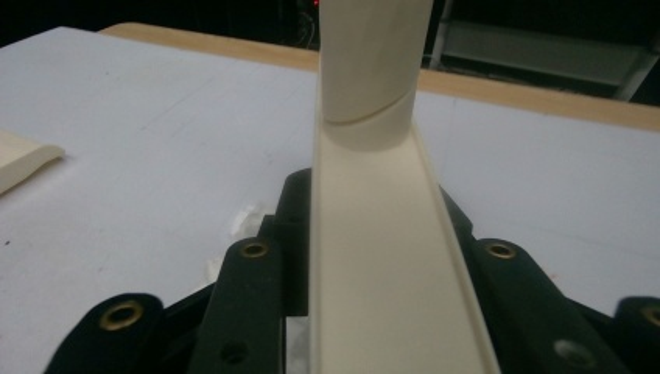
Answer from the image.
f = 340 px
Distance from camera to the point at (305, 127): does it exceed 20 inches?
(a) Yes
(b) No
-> (b)
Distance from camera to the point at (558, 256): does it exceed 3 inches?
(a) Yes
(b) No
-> (a)
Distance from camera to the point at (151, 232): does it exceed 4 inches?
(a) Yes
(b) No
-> (a)
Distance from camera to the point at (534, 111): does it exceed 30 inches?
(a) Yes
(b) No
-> (b)
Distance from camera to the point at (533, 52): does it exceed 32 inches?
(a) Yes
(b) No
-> (a)
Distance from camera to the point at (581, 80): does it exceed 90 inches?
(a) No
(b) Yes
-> (a)
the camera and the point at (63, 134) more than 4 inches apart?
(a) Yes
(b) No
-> (a)
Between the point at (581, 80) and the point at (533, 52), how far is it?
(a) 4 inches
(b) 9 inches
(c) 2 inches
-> (b)
